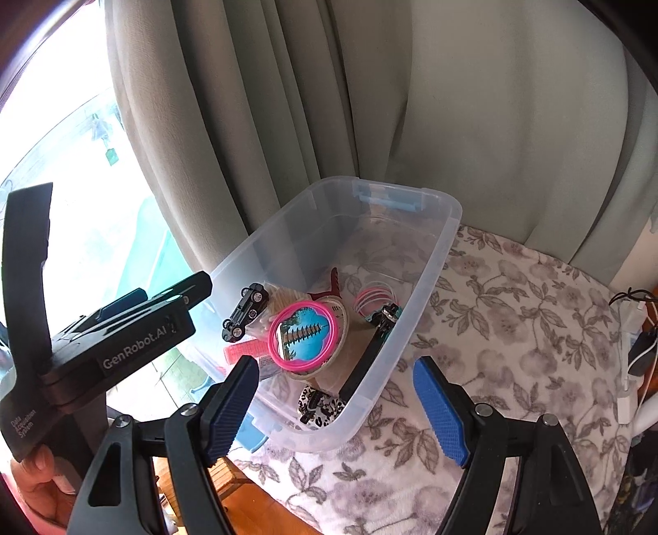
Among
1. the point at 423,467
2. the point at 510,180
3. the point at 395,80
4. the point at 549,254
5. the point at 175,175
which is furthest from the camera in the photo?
the point at 549,254

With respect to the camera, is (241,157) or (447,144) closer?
(241,157)

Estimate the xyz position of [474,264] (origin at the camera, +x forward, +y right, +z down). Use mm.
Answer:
(387, 242, -43)

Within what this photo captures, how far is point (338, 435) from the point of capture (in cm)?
13.2

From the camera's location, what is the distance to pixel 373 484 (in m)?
0.216

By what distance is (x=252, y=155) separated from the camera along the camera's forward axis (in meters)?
0.251

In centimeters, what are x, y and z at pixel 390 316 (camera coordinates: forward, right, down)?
(19.1, 4.3, 2.0)

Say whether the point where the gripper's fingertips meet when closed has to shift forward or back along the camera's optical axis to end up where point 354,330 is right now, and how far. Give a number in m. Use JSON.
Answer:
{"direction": "forward", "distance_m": 0.093}

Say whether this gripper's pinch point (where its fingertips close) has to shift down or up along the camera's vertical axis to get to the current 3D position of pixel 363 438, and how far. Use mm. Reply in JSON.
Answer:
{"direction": "down", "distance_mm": 136}

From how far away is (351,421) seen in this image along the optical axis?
135mm

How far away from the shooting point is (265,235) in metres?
0.287

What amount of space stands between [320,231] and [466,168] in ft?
0.875

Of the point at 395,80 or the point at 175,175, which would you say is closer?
the point at 175,175

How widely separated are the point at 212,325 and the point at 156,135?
0.683 feet

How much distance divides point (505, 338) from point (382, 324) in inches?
9.18

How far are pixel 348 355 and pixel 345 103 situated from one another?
40.9 centimetres

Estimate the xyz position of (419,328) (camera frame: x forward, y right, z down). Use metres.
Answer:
(0.336, 0.120, 0.054)

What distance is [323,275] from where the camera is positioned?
1.374 feet

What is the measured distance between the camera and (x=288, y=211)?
304mm

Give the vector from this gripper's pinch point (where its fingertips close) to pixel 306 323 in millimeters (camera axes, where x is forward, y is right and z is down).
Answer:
(100, -26, -6)

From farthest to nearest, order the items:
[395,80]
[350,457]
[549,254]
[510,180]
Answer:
1. [549,254]
2. [510,180]
3. [395,80]
4. [350,457]

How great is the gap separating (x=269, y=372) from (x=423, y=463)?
0.717ft

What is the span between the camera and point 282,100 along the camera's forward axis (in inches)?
10.97

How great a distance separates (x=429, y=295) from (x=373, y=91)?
356mm

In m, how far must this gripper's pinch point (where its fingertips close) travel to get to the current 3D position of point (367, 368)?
0.040

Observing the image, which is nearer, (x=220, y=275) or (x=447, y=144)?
(x=220, y=275)

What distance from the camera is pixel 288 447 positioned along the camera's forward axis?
0.425 feet
